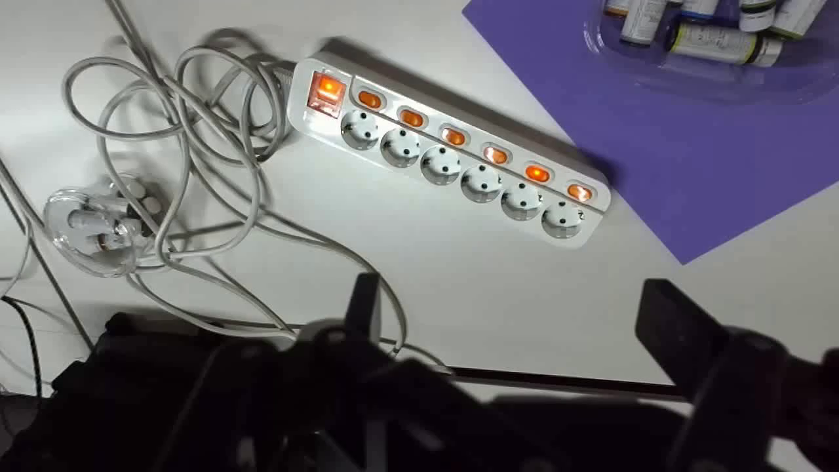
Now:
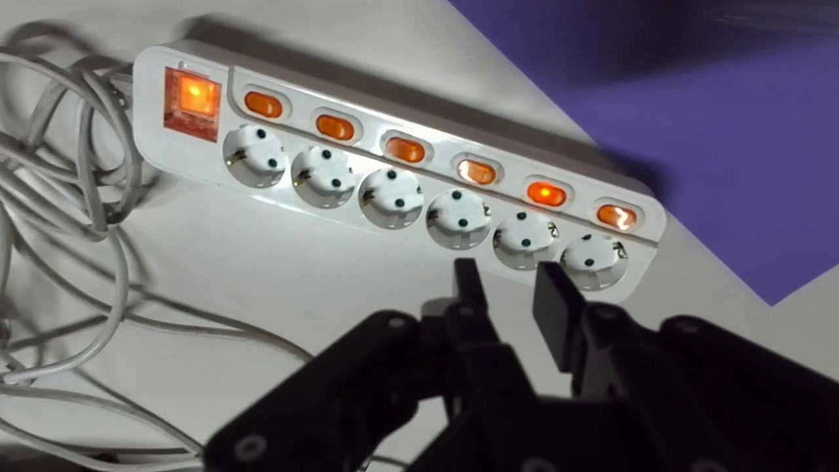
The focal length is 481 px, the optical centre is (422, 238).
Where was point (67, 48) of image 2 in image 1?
[245, 46]
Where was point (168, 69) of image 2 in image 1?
[315, 72]
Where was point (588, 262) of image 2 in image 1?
[562, 221]
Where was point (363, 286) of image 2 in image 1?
[413, 222]
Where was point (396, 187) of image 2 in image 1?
[444, 159]
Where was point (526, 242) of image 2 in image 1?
[523, 203]
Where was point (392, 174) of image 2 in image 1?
[442, 150]
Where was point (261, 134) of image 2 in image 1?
[363, 115]
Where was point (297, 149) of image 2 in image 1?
[387, 129]
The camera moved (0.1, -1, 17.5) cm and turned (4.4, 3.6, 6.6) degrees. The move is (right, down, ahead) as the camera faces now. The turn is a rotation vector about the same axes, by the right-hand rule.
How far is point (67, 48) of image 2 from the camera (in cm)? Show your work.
Same point in image 1: (245, 46)
Lens distortion: small
Without the rotation = (245, 46) rotated by (-4.4, -3.6, -6.6) degrees = (196, 106)
Parallax in x = 196 - 67 = 129 px
Pixels from centre = 196 - 422 = -226 px
Depth = (focal length · move right - pixels from centre · move ahead) / parallax = (481 · 0.1 - (-226) · 17.5) / 129 = (48.1 - (-3955)) / 129 = 4003.1 / 129 = 31.0 cm
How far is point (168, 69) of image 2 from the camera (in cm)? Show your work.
Same point in image 1: (315, 72)
Lens distortion: small
Without the rotation = (315, 72) rotated by (-4.4, -3.6, -6.6) degrees = (269, 125)
Parallax in x = 269 - 168 = 101 px
Pixels from centre = 269 - 422 = -153 px
Depth = (focal length · move right - pixels from centre · move ahead) / parallax = (481 · 0.1 - (-153) · 17.5) / 101 = (48.1 - (-2677.5)) / 101 = 2725.6 / 101 = 27.0 cm
